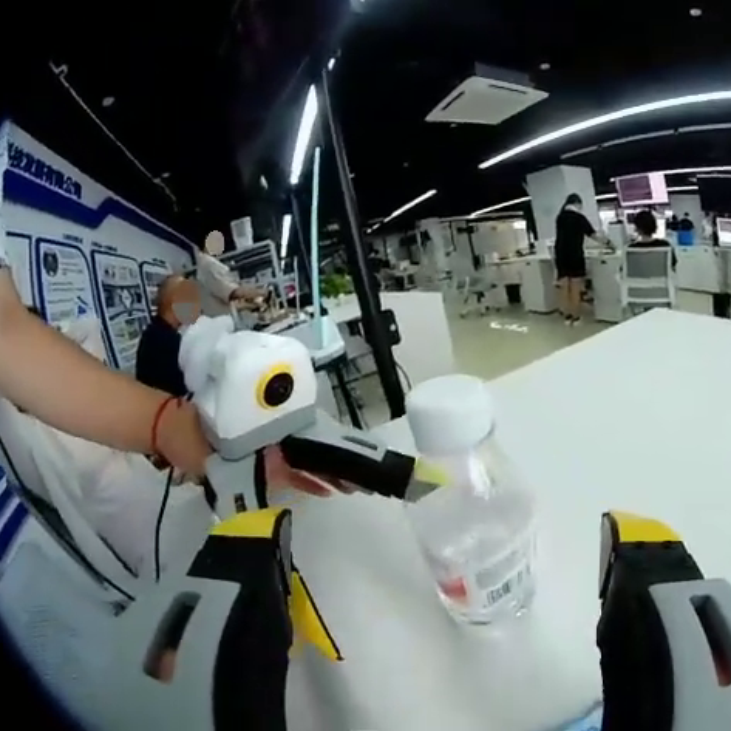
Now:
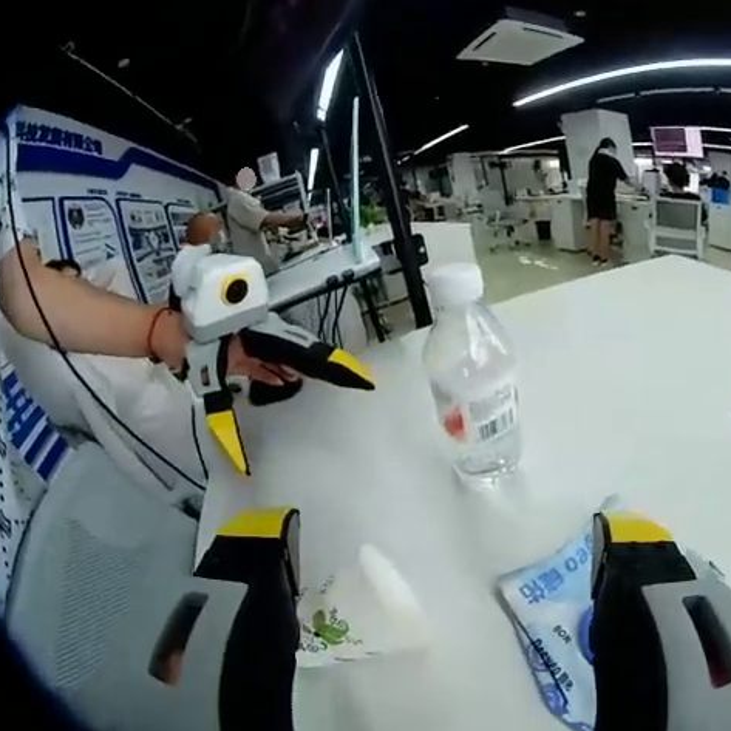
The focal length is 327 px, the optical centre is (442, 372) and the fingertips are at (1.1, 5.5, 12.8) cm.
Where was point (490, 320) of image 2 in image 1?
[497, 456]
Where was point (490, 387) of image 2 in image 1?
[504, 550]
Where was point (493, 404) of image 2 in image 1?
[507, 566]
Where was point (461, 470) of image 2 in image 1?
[461, 618]
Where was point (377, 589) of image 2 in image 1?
out of view
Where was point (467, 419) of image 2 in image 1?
[472, 587]
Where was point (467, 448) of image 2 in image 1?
[471, 610]
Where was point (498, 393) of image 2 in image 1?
[514, 553]
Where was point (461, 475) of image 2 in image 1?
[461, 622]
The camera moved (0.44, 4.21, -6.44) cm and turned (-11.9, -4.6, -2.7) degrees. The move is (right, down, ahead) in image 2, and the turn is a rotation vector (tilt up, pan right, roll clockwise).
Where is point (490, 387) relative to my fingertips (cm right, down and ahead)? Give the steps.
Same point in image 1: (504, 550)
Lens distortion: too large to triangulate
Depth by eye ≈ 19.9 cm
Right of the camera = (x − centre x) × depth ÷ focal length = (490 − 442) × 19.9 ÷ 327 = 2.9 cm
Down from the camera = (y − centre y) × depth ÷ focal length = (387 − 372) × 19.9 ÷ 327 = 0.9 cm
From the fingertips = (right, down, depth) − fingertips = (2.9, 0.9, 19.9) − (1.1, 5.5, 12.8) = (1.8, -4.6, 7.1) cm
Between the fingers? no
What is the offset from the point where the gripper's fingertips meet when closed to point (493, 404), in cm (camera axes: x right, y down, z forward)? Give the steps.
Same point in image 1: (507, 566)
Lens distortion: too large to triangulate
Depth by eye ≈ 20.6 cm
Right of the camera = (x − centre x) × depth ÷ focal length = (493 − 442) × 20.6 ÷ 327 = 3.2 cm
Down from the camera = (y − centre y) × depth ÷ focal length = (404 − 372) × 20.6 ÷ 327 = 2.0 cm
From the fingertips = (right, down, depth) − fingertips = (3.2, 2.0, 20.6) − (1.1, 5.5, 12.8) = (2.1, -3.5, 7.8) cm
Between the fingers? no
